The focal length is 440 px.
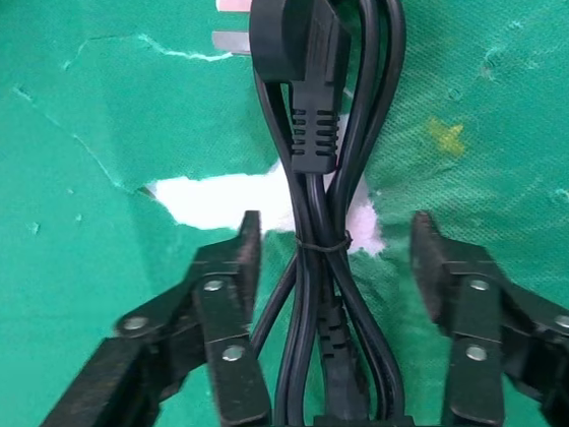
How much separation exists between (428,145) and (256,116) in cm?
7.2

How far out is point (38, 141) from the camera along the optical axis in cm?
23.6

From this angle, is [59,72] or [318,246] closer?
[318,246]

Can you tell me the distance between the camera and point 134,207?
0.730 ft

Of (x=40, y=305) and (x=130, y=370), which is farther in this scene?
(x=40, y=305)

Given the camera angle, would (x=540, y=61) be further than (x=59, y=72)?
No

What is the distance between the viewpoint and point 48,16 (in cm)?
21.6

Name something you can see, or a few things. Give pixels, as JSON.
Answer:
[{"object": "power cord", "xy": [323, 173]}]

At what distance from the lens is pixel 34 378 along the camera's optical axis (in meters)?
0.277

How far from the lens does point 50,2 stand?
21.4 centimetres

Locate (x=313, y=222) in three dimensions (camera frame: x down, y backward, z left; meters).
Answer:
(0.003, -0.164, -0.011)

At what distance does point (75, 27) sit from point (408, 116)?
15.9 centimetres

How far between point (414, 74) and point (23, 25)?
0.189m

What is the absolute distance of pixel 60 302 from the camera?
25.5 centimetres

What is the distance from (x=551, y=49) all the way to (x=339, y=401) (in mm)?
152

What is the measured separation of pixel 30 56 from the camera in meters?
0.225

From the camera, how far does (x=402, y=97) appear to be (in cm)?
16.5

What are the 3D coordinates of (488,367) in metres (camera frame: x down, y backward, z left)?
(0.031, -0.087, -0.042)
